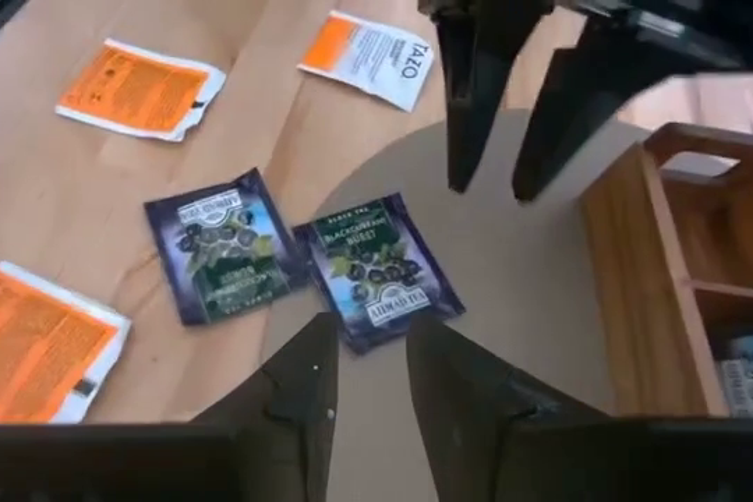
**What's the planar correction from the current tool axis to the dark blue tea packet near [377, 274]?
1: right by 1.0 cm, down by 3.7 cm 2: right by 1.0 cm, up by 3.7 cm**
1

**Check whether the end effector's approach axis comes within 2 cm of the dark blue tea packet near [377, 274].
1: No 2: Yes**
1

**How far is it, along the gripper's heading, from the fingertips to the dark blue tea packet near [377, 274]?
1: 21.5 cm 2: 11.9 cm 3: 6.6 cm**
2

